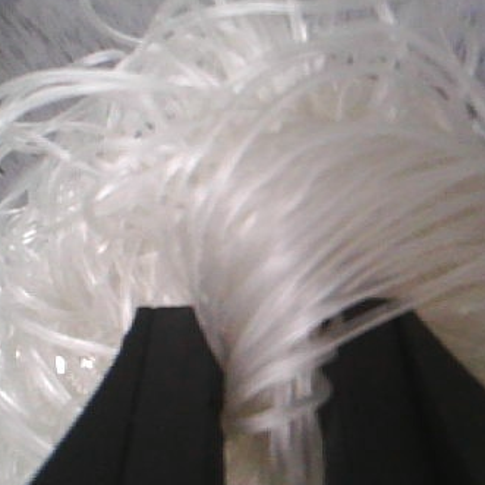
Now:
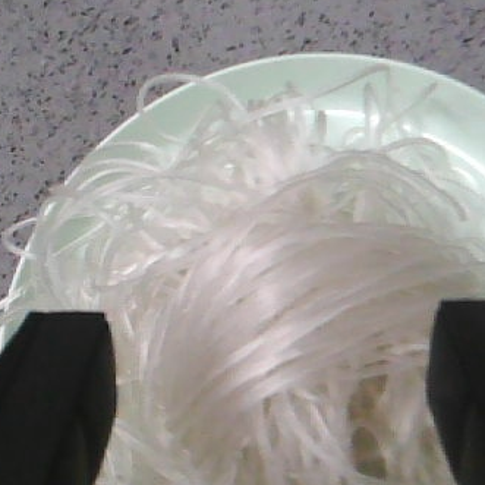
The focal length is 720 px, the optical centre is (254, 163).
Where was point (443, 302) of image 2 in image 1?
on the gripper
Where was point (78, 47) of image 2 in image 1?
out of view
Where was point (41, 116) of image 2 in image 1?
out of view
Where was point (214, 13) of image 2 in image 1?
out of view
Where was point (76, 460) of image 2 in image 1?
on the gripper
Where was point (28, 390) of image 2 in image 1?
on the gripper
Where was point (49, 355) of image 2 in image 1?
on the gripper
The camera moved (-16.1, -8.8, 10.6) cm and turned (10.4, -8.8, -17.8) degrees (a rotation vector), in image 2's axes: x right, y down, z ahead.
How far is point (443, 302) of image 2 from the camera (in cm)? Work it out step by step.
Match in image 1: it moves with the camera, so can't triangulate
Estimated depth ≈ 10.8 cm
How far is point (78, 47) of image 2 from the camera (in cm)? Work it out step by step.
Match in image 1: out of view, so can't triangulate
Estimated depth ≈ 28.4 cm
